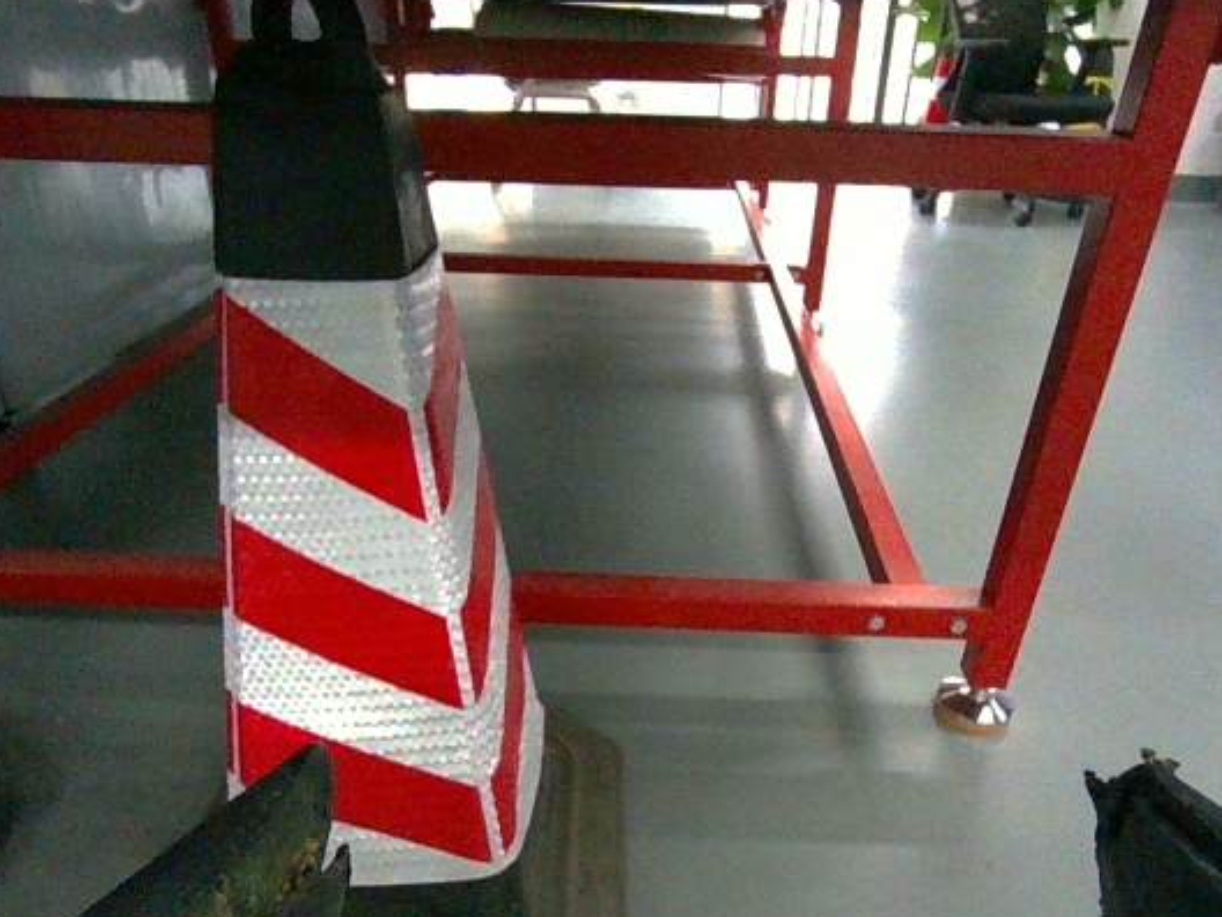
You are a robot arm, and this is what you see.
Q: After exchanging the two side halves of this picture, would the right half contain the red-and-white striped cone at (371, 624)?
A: yes
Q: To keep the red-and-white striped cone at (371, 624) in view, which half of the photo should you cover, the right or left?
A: right
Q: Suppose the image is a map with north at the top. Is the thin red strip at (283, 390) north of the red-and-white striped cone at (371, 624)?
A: yes
